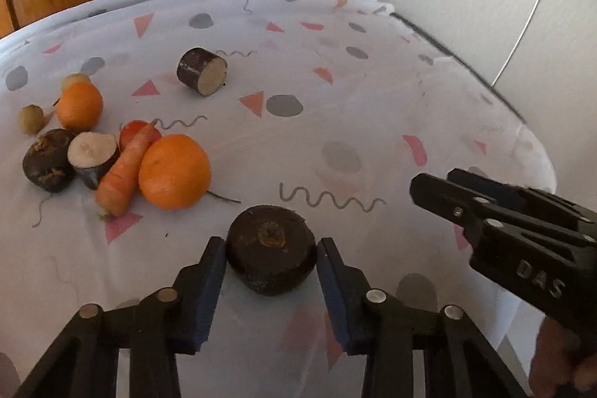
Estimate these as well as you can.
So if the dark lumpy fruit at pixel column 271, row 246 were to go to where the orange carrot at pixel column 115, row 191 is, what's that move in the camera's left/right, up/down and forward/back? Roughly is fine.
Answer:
left 3 inches, up 1 inch and forward 1 inch
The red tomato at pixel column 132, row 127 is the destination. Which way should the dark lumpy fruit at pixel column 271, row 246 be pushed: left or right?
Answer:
left
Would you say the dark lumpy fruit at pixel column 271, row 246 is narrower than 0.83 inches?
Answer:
no
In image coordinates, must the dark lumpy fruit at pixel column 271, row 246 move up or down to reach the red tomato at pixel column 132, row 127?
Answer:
up
